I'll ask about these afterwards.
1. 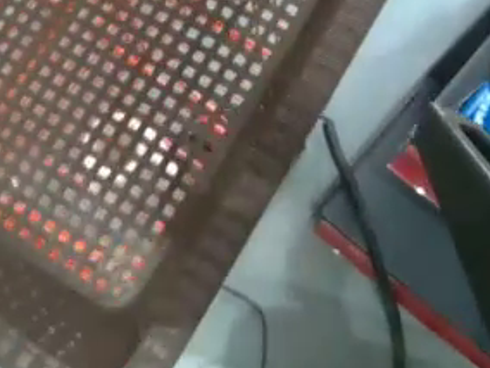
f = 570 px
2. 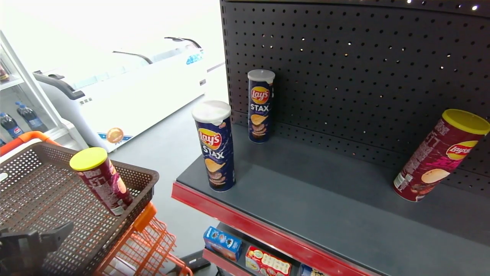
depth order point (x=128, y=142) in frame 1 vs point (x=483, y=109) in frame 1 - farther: point (x=483, y=109) in frame 1
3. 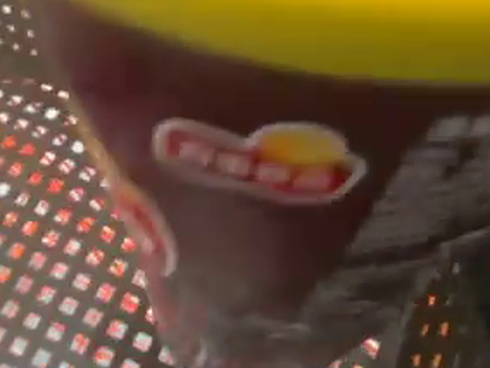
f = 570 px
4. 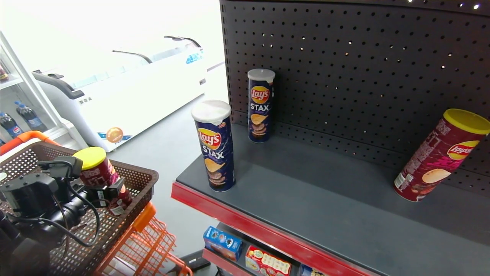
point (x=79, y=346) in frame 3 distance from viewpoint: 212 mm
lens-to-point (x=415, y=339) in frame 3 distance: 215 mm
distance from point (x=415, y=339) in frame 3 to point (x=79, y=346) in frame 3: 122 mm
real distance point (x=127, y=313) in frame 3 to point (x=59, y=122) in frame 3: 97 mm
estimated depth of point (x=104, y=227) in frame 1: 308 mm
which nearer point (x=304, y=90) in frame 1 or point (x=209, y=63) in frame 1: point (x=304, y=90) in frame 1
